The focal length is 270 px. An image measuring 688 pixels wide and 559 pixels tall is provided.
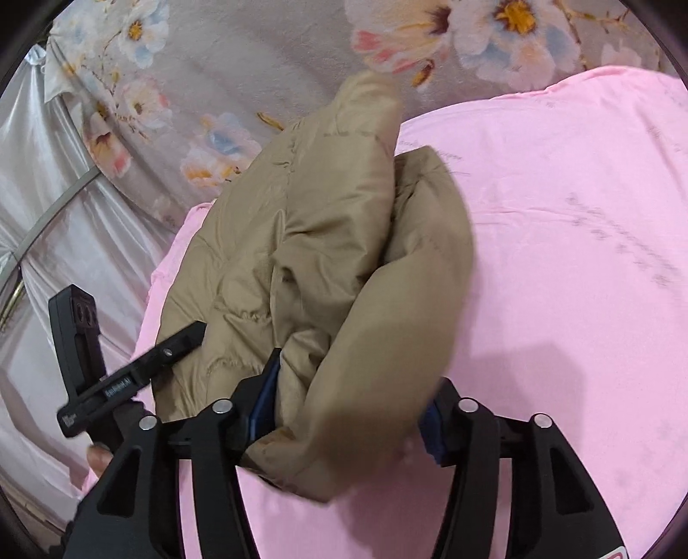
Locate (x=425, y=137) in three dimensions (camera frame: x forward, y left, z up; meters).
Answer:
(0.298, -0.104, 0.197)

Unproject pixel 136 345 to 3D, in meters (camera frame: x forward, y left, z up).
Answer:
(0.511, 0.531, -0.146)

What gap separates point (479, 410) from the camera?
0.072 m

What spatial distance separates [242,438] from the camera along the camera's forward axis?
2.62 inches

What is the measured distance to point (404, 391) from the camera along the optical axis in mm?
82

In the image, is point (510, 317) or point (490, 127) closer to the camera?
point (510, 317)

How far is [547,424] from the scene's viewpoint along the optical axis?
0.059 meters

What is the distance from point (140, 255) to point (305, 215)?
0.681 m

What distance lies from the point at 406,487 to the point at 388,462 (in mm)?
19

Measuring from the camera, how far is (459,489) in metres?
0.045

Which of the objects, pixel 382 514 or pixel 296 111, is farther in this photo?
pixel 296 111

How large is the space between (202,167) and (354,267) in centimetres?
62.4

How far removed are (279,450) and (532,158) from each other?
28.4 centimetres

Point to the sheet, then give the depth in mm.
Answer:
(559, 258), 131 mm

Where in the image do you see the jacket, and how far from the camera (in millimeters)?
[327,258], 116 millimeters

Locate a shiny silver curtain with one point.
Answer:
[55, 226]

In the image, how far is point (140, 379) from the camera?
0.129 m

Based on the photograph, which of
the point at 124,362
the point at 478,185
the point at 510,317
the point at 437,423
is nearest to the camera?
the point at 437,423

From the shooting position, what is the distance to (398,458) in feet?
0.385

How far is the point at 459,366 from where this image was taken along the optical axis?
0.446ft
